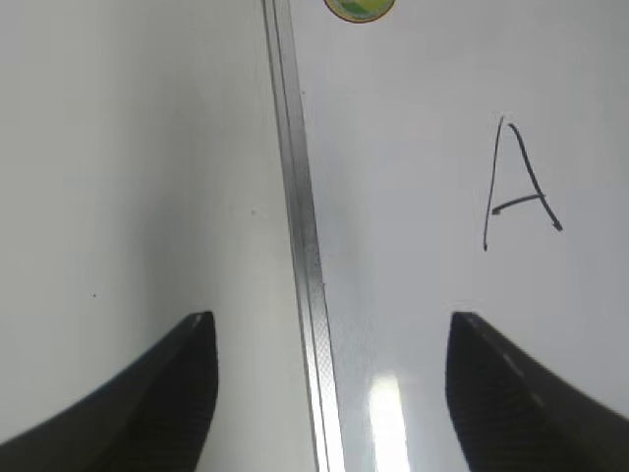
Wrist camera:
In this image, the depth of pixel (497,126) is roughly 0.368 m.
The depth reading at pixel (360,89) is 0.366 m.
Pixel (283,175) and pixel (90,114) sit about 0.150 m from each other.
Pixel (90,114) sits 0.362 m from the camera.
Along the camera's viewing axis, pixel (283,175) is 0.360 m out.
